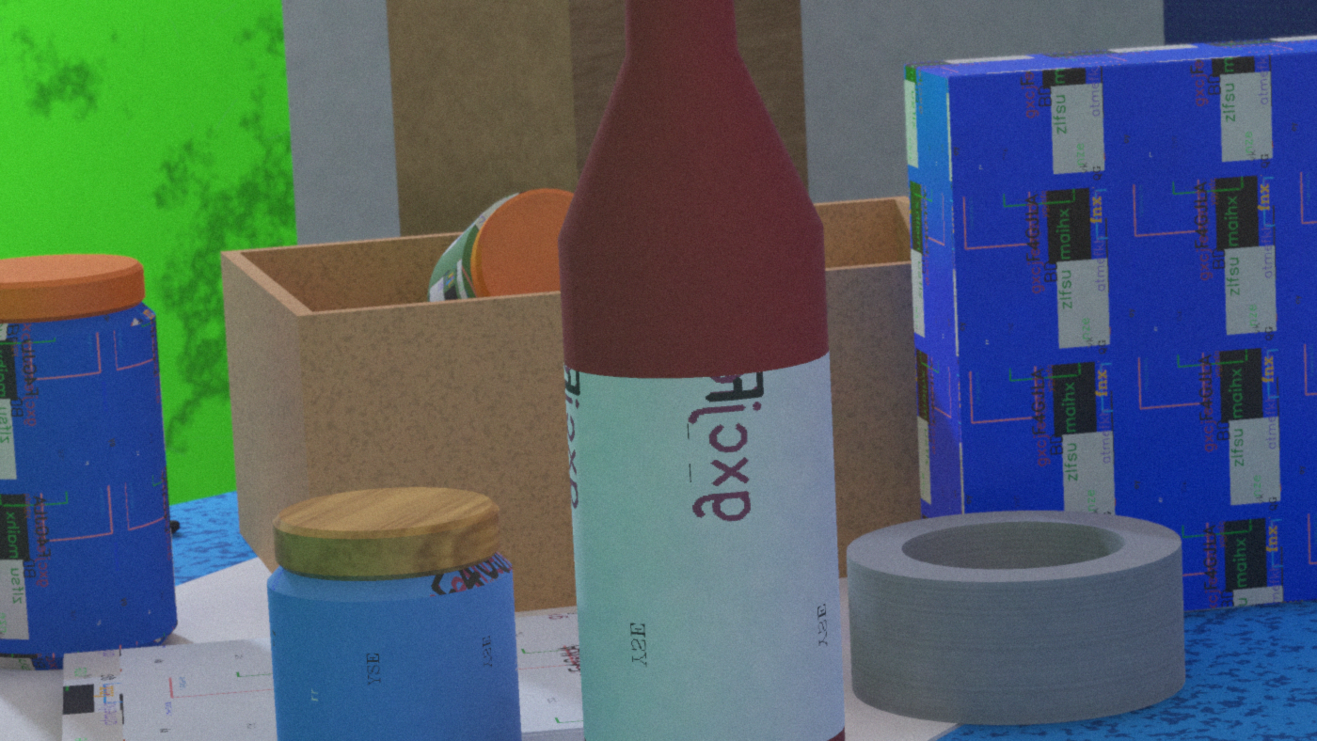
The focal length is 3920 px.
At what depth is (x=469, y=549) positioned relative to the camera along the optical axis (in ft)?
3.772

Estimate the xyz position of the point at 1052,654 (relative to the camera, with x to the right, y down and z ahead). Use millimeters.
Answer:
(129, 93, 1279)

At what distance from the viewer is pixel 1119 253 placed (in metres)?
1.401

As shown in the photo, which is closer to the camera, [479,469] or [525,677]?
[525,677]

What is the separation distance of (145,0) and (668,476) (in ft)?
6.276

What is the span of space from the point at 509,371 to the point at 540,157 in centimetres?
283.6

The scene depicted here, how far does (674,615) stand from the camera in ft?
3.603

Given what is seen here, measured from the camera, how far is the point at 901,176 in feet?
19.550

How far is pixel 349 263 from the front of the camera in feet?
5.389

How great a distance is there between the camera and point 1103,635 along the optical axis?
1.283 meters

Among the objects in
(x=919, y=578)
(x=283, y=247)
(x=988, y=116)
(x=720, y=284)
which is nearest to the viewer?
(x=720, y=284)

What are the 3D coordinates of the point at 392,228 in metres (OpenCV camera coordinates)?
(-0.369, -0.198, 5.438)

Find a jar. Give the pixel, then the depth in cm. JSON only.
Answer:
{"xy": [393, 619], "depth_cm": 113.8}

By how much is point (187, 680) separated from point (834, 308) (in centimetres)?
30.1

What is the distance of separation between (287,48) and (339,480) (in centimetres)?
390.2

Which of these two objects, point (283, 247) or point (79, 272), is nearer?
point (79, 272)

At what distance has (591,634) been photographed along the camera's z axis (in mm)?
1119

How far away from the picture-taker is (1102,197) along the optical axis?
1397 mm
